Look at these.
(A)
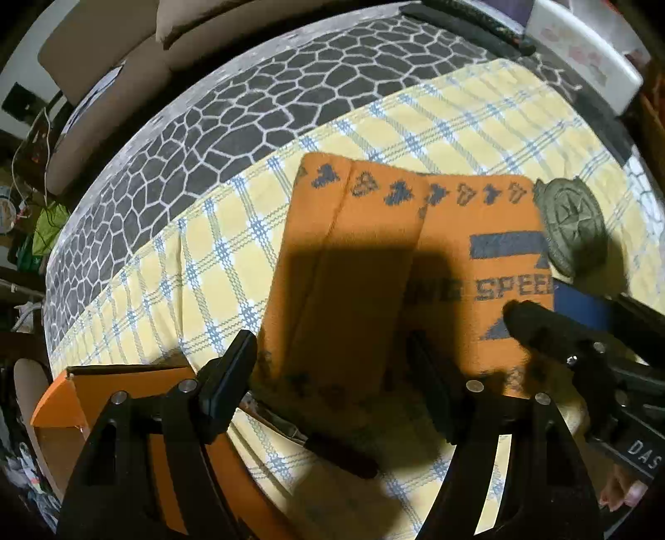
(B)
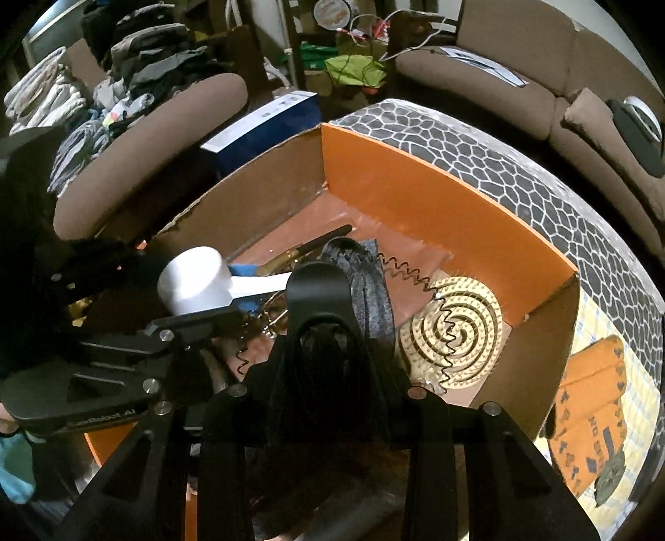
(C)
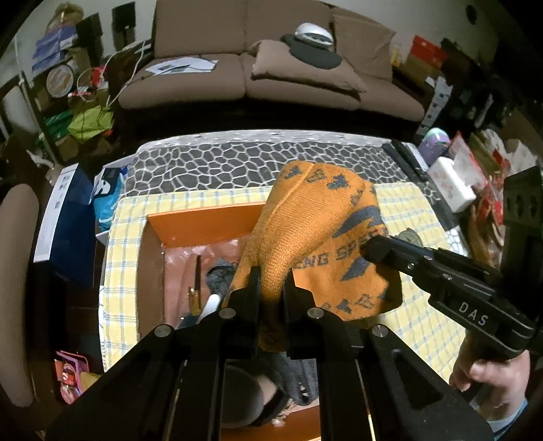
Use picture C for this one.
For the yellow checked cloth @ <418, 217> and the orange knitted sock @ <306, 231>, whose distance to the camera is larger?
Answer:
The yellow checked cloth.
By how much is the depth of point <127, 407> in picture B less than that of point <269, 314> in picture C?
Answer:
42 mm.
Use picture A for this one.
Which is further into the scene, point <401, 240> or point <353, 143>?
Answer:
Point <353, 143>.
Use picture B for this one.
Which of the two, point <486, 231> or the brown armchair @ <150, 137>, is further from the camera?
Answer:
The brown armchair @ <150, 137>.
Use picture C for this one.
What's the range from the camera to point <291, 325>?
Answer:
74 mm.
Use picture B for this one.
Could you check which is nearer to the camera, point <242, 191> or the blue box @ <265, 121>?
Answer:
Point <242, 191>.
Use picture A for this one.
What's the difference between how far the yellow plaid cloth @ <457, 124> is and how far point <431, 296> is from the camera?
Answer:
34 mm.
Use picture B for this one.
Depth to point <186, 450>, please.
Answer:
61 mm.
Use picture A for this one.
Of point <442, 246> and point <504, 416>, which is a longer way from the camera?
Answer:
Point <442, 246>.
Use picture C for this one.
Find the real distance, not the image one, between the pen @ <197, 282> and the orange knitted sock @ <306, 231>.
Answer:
209 mm.
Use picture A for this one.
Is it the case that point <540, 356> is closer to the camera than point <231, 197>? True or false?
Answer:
True.
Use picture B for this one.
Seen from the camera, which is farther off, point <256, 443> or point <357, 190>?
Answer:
Point <357, 190>.
